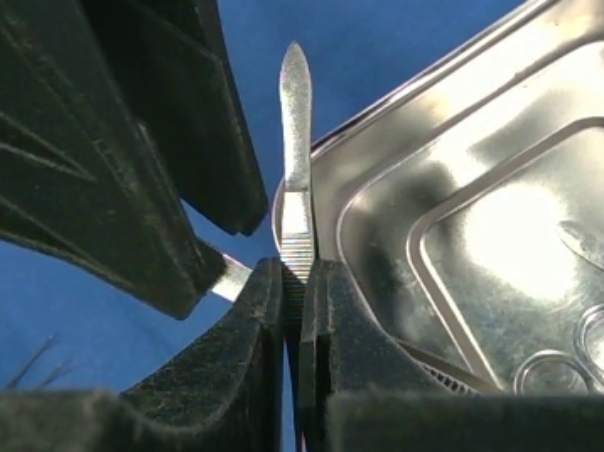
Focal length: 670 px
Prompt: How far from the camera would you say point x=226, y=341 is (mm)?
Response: Approximately 97 millimeters

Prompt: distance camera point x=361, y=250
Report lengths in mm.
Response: Approximately 269 millimeters

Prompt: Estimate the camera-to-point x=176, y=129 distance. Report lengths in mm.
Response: Approximately 160 millimeters

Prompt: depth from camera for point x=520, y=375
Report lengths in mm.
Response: Approximately 239 millimeters

